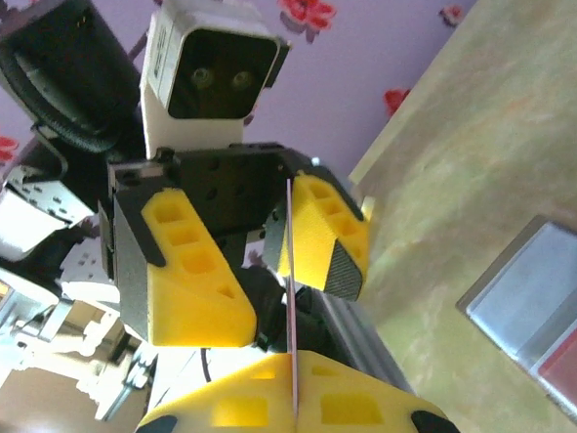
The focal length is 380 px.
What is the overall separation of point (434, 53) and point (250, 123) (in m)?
0.371

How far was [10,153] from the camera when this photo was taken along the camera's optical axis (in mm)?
656

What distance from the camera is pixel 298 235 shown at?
186mm

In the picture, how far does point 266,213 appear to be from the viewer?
0.698 ft

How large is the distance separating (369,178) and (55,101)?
47.6cm

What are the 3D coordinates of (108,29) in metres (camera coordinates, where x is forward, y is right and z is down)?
(0.200, -0.095, -0.098)

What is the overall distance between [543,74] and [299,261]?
0.376m

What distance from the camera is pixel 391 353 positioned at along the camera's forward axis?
0.373 meters

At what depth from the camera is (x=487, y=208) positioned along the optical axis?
368mm

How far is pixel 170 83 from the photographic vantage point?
14.6 cm

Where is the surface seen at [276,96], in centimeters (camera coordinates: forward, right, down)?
(69.0, -2.1, -21.7)

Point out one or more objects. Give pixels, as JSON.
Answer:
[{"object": "card", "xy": [290, 281]}]

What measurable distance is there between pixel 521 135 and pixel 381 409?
1.311ft

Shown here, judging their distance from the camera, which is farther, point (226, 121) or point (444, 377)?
point (444, 377)

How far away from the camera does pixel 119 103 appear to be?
0.211 metres

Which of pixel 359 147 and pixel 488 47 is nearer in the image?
pixel 488 47

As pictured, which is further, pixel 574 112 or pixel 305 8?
pixel 305 8

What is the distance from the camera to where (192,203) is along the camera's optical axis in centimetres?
18.2
